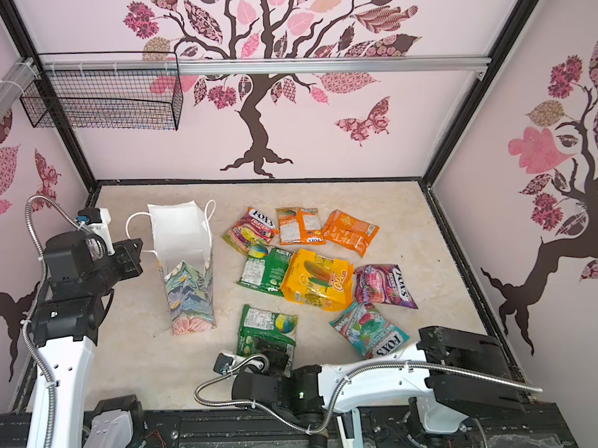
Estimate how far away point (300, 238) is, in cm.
104.2
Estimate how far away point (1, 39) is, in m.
0.824
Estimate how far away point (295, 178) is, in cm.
126.5
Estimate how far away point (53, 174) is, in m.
1.041
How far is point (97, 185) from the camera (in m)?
1.229
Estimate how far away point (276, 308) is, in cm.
93.7
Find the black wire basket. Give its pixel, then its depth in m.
(135, 96), 0.810 m
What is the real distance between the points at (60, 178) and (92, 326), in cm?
71.0
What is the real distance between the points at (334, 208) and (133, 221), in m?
0.681
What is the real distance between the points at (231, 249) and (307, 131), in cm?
45.5
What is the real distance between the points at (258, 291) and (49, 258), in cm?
56.0
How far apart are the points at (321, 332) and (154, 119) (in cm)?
67.5
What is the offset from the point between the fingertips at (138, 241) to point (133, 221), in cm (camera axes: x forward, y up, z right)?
-3.7, 4.3, -0.1
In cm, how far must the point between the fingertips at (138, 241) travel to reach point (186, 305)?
19.3
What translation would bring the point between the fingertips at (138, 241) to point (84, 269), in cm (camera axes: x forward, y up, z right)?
-19.4, -2.8, -2.5
